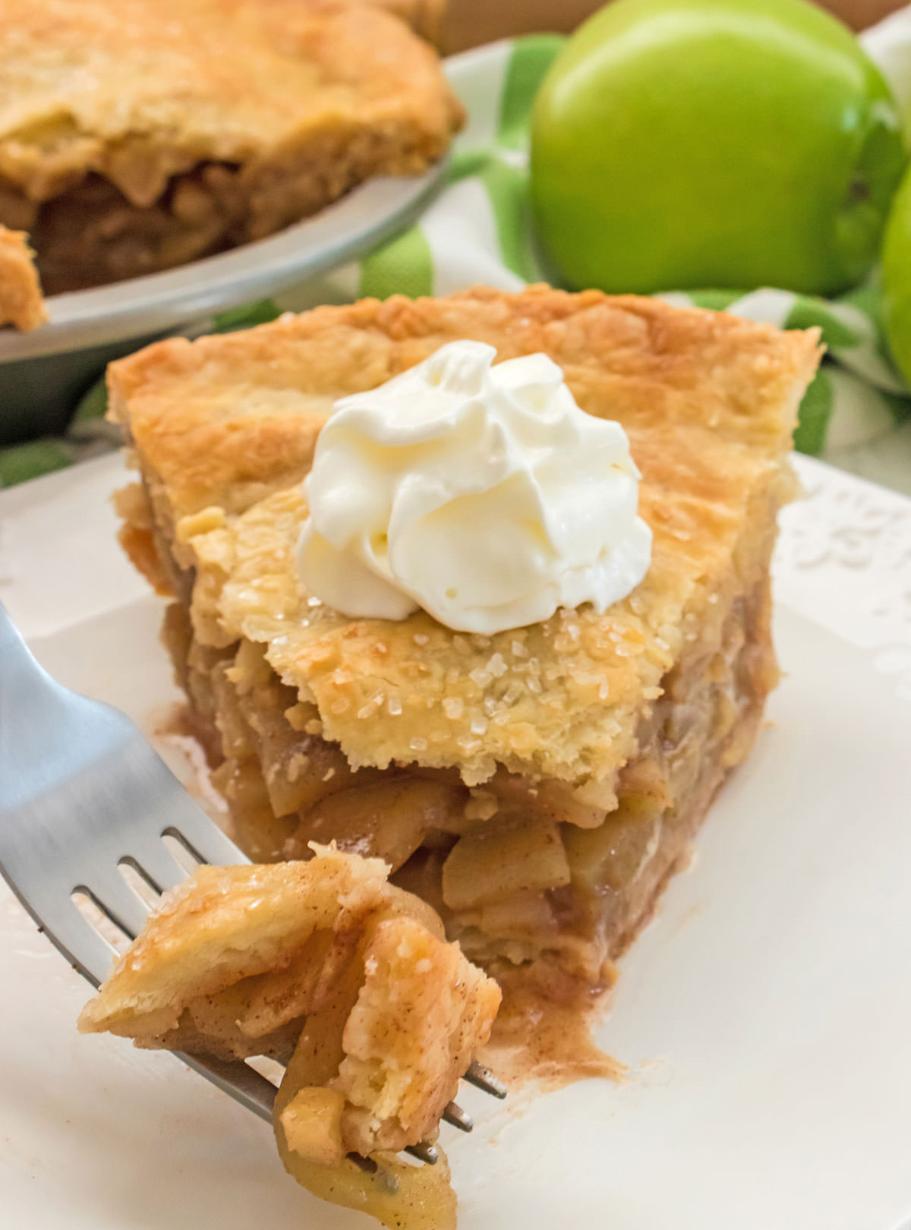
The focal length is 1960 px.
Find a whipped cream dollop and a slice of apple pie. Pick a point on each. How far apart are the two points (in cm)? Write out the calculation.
Whipped cream dollop: at (472, 498), depth ~ 26.2 cm
Slice of apple pie: at (434, 705), depth ~ 25.6 cm
Gap in the image plane ~ 2.8 cm
Depth gap = 26.2 - 25.6 = 0.6 cm
Distance = sqrt(gap in the image plane**2 + depth gap**2) = sqrt(2.8**2 + 0.6**2) = 2.9 cm
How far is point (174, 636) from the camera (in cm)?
31.3
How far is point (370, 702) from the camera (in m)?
0.255
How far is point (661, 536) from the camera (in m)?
0.280
